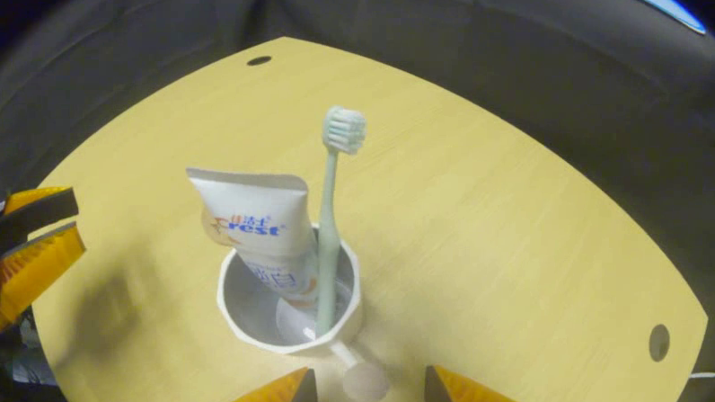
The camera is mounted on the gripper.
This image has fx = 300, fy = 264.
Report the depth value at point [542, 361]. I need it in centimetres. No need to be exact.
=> ~18 centimeters
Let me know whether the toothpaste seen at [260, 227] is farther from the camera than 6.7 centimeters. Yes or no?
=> yes
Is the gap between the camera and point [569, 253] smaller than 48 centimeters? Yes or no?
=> yes
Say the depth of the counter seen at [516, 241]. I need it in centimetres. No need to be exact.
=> ~26 centimeters
